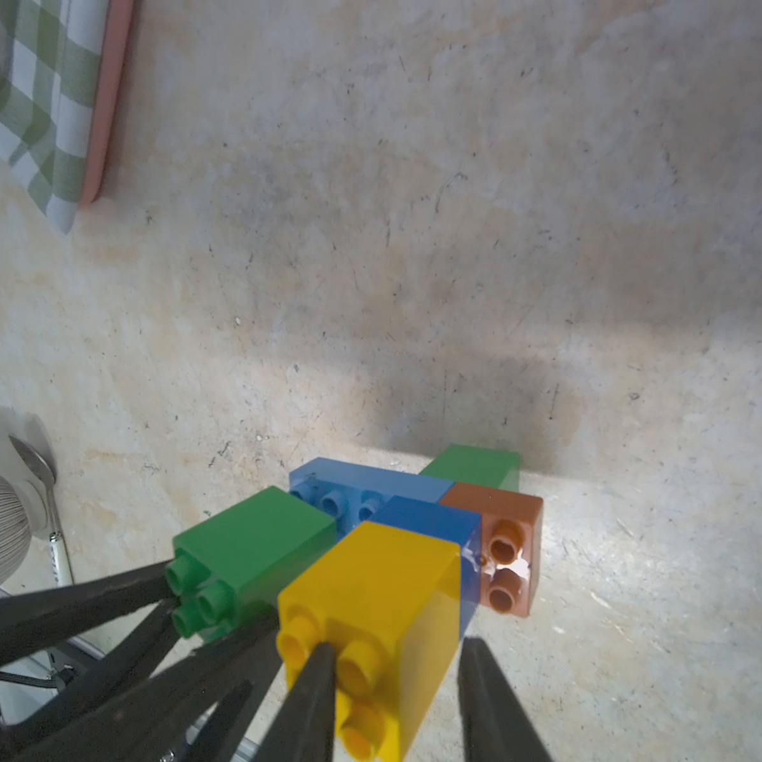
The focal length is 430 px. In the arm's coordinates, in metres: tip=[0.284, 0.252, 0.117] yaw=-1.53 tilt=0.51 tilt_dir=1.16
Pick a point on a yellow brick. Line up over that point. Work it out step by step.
Yellow brick: at (376, 596)
Spot straight below the gripper: (408, 648)
Error right in the image ~ -0.007 m
Error up in the image ~ 0.012 m
Image right, in the arm's axes = (cos(yaw), sin(yaw)) = (cos(-1.53), sin(-1.53)) = (0.041, -0.999)
Image up, in the arm's axes = (-sin(yaw), cos(yaw)) = (0.999, 0.041)
Move = error right * image right + error up * image up = -0.007 * (0.041, -0.999) + 0.012 * (0.999, 0.041) = (0.012, 0.007) m
New position = tip + move = (0.284, 0.252) + (0.012, 0.007) = (0.296, 0.259) m
Length of the move = sqrt(0.012**2 + 0.007**2) = 0.014 m
Lined up to begin with (within 0.02 m)? 0.014 < 0.02, so yes
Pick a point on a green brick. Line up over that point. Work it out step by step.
Green brick: at (249, 548)
Spot straight below the gripper: (408, 648)
Error right in the image ~ -0.050 m
Error up in the image ~ 0.008 m
Image right, in the arm's axes = (cos(yaw), sin(yaw)) = (cos(-1.53), sin(-1.53)) = (0.041, -0.999)
Image up, in the arm's axes = (-sin(yaw), cos(yaw)) = (0.999, 0.041)
Move = error right * image right + error up * image up = -0.050 * (0.041, -0.999) + 0.008 * (0.999, 0.041) = (0.006, 0.050) m
New position = tip + move = (0.284, 0.252) + (0.006, 0.050) = (0.290, 0.302) m
Length of the move = sqrt(0.006**2 + 0.050**2) = 0.050 m
Lined up to begin with (within 0.02 m)? 0.050 >= 0.02, so no
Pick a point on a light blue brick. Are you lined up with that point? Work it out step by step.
Light blue brick: at (342, 487)
Spot straight below the gripper: (408, 648)
Error right in the image ~ -0.043 m
Error up in the image ~ 0.013 m
Image right, in the arm's axes = (cos(yaw), sin(yaw)) = (cos(-1.53), sin(-1.53)) = (0.041, -0.999)
Image up, in the arm's axes = (-sin(yaw), cos(yaw)) = (0.999, 0.041)
Move = error right * image right + error up * image up = -0.043 * (0.041, -0.999) + 0.013 * (0.999, 0.041) = (0.011, 0.043) m
New position = tip + move = (0.284, 0.252) + (0.011, 0.043) = (0.295, 0.295) m
Length of the move = sqrt(0.011**2 + 0.043**2) = 0.044 m
Lined up (within 0.02 m)? 0.044 >= 0.02, so no
